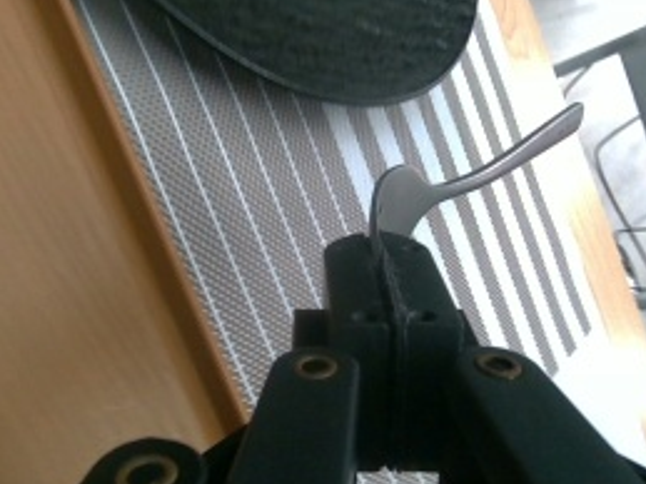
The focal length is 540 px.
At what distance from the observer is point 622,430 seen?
1.082ft

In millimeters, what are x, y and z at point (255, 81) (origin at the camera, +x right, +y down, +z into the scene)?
(-23, -56, 188)

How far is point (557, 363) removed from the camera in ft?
0.930

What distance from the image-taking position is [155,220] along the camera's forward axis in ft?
0.477

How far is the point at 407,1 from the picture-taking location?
230 millimetres

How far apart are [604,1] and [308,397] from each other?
238.1cm

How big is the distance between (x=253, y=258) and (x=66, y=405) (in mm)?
70

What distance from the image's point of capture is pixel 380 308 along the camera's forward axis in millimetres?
87

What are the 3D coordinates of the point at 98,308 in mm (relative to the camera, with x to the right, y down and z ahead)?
(-58, 17, 141)

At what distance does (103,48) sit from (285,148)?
2.59 inches

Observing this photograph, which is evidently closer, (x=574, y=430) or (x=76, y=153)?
(x=574, y=430)

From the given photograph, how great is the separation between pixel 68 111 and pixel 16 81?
0.045 feet

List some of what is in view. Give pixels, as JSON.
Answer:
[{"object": "metal spoon", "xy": [470, 180]}]

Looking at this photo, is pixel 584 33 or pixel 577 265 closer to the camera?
pixel 577 265

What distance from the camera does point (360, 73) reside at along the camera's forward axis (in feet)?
0.651

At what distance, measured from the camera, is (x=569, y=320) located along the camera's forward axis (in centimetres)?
30.0

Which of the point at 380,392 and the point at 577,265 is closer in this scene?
the point at 380,392

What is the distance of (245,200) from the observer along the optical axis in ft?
0.586
